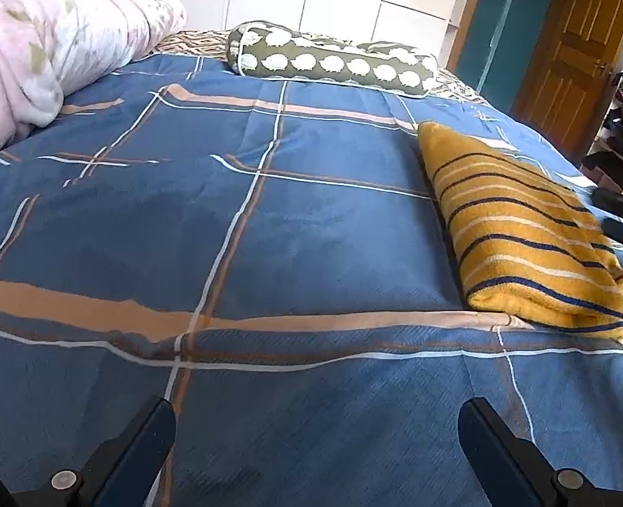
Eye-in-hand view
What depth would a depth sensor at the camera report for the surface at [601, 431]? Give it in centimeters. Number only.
18.1
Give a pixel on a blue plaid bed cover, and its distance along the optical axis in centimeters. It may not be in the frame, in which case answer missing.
[231, 231], 27.8 cm
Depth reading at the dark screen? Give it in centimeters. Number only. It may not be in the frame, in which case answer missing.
missing
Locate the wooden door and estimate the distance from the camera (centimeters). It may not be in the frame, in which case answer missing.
[581, 56], 201.0 cm
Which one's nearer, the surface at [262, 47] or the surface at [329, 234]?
surface at [329, 234]
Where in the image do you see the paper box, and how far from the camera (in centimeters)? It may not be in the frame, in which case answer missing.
missing
